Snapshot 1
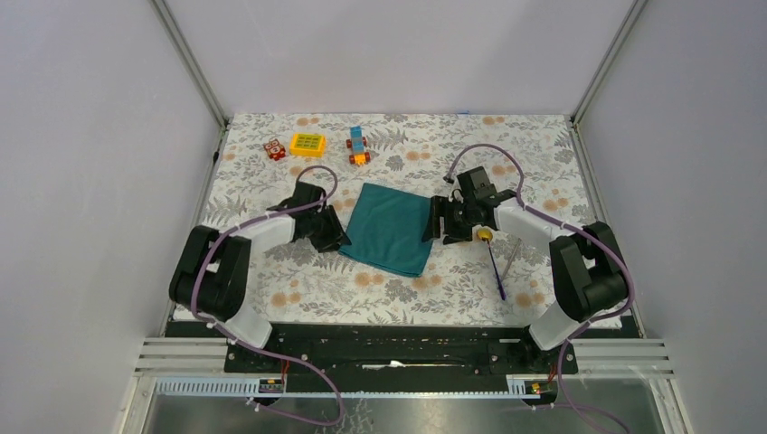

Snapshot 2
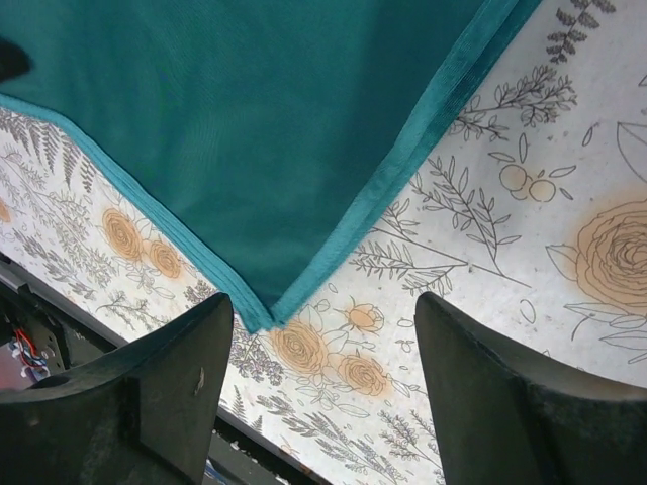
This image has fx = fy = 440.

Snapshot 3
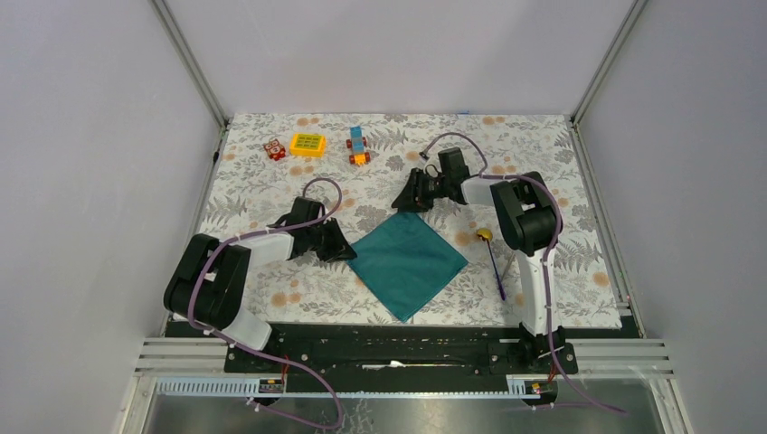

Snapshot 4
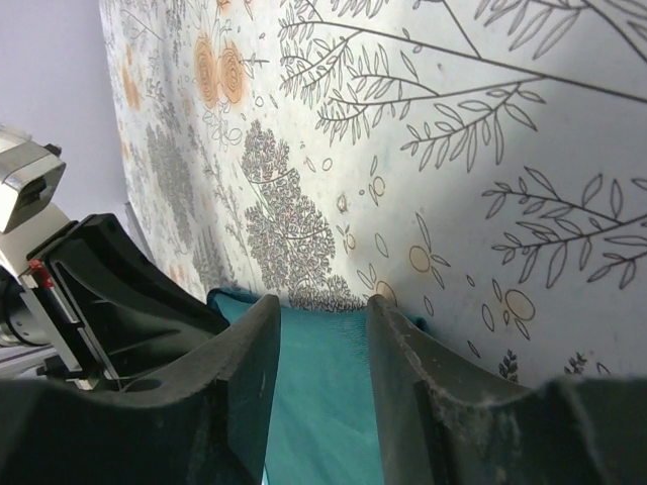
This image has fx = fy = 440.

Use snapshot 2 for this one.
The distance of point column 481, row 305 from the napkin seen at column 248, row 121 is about 130 mm.
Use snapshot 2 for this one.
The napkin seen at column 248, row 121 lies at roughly 199 mm from the camera.
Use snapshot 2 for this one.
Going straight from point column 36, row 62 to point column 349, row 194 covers 203 mm.
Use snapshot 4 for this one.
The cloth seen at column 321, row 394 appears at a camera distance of 200 mm.
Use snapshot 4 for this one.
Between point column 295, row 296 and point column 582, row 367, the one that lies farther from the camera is point column 295, row 296.
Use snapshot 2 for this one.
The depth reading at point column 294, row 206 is 205 mm.
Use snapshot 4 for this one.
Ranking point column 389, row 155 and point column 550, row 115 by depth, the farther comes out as point column 389, row 155.
